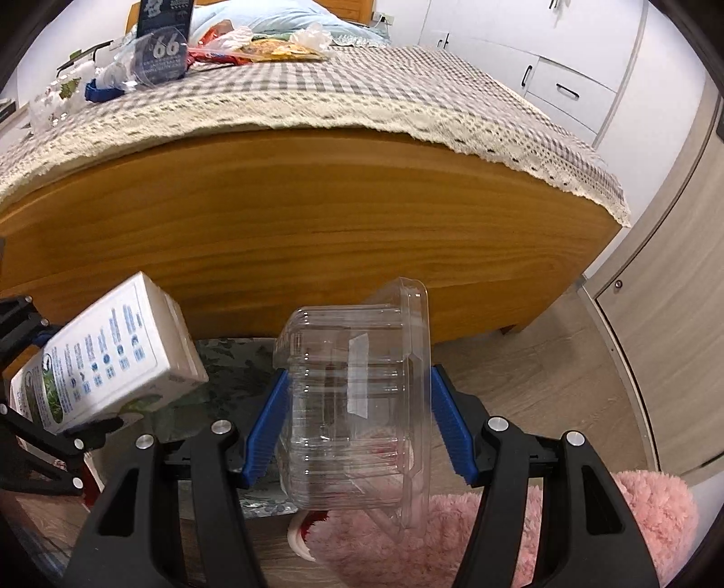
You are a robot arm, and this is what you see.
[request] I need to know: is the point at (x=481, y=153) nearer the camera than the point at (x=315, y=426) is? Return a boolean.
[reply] false
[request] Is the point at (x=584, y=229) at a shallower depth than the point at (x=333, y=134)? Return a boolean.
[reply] false
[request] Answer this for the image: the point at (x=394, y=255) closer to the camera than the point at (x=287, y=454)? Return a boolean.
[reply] false
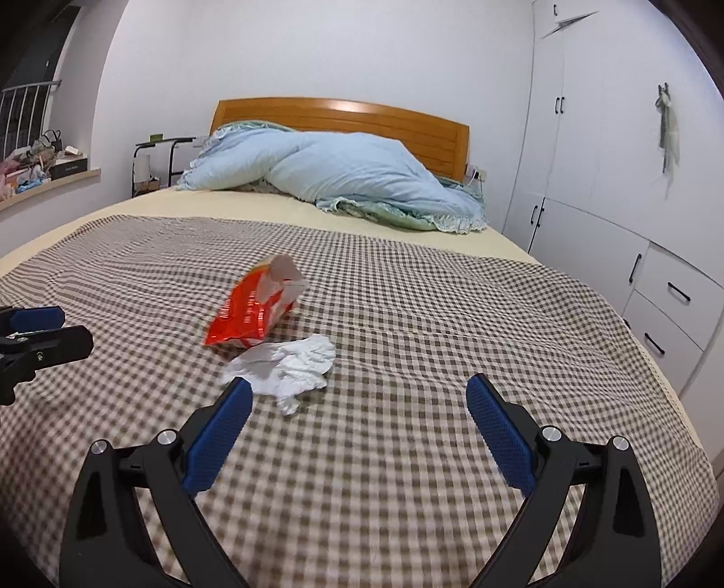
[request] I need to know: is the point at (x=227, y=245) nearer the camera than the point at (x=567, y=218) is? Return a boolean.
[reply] true
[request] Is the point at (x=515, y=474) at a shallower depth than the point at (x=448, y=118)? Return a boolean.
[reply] true
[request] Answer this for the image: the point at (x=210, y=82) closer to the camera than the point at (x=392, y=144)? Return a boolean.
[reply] false
